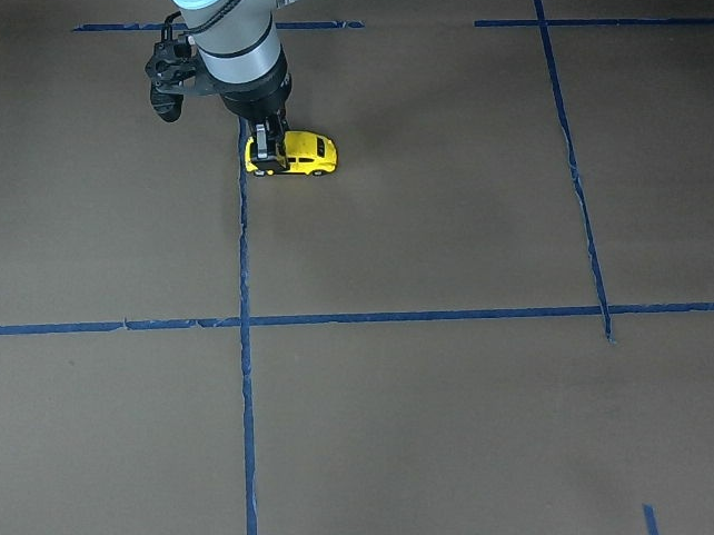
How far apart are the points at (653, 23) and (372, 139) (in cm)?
42.7
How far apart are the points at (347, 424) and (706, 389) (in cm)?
38.8
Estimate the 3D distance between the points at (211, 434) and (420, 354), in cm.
23.6
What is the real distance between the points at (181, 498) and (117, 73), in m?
0.517
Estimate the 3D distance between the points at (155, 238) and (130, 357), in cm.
14.0
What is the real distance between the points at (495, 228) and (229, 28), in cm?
41.0
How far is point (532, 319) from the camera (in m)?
0.847
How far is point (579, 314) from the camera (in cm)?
85.2
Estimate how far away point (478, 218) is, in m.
0.900
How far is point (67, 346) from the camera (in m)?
0.815
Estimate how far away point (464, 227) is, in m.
0.891
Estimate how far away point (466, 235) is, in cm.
88.8
